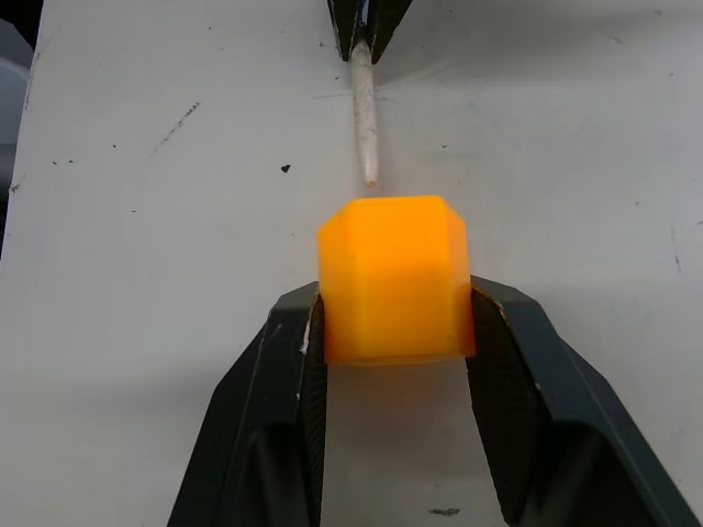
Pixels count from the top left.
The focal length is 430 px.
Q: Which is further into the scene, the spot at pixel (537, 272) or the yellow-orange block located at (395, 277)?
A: The spot at pixel (537, 272)
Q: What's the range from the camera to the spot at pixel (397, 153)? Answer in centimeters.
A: Roughly 11.3 centimeters
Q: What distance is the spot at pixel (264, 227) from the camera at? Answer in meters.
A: Roughly 0.107 meters
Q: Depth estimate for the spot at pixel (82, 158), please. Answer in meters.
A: Roughly 0.114 meters
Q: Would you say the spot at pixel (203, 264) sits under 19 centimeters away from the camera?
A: Yes
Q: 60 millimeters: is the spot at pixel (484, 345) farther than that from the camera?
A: Yes
